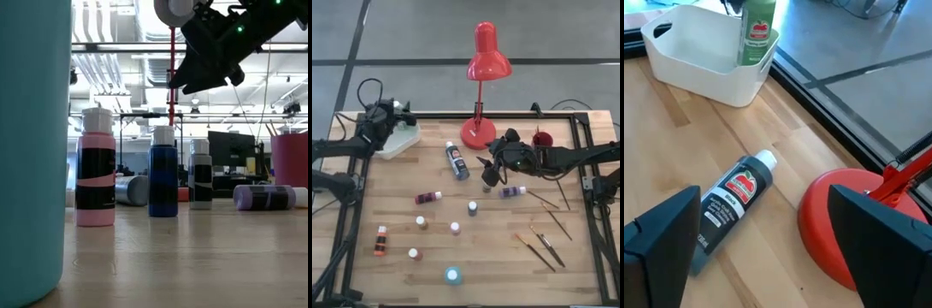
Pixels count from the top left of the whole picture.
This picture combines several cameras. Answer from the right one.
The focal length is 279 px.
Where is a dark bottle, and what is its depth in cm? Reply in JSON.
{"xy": [732, 203], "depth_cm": 27.9}
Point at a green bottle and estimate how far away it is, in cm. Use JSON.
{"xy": [756, 31], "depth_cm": 41.9}
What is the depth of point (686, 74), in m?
0.430
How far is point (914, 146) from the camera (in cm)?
25.9
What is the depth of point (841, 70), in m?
2.156
